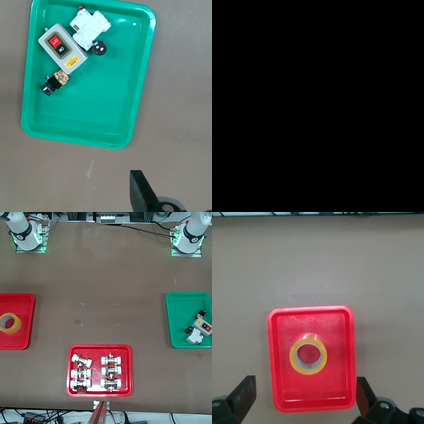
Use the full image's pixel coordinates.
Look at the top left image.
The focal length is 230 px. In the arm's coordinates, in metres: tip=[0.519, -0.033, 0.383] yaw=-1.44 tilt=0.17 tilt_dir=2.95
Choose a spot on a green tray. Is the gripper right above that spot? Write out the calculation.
Green tray: pixel (123, 120)
Where the gripper would land: (82, 72)
Gap right in the picture ≈ 0.098 m
Gap up in the picture ≈ -0.116 m
Picture right, in the arm's axes = (cos(yaw), sin(yaw)) = (cos(-1.44), sin(-1.44)) = (0.130, -0.991)
Picture up, in the arm's axes = (-sin(yaw), cos(yaw)) = (0.991, 0.130)
Move = gap right × picture right + gap up × picture up = 0.098 × (0.130, -0.991) + (-0.116) × (0.991, 0.130) = (-0.102, -0.112) m
Target = tip + move = (0.519, -0.033) + (-0.102, -0.112) = (0.417, -0.145) m
Distance to move = √((-0.102)² + (-0.112)²) = 0.151 m
Lined up (within 0.02 m)? 0.151 ≥ 0.02, so no
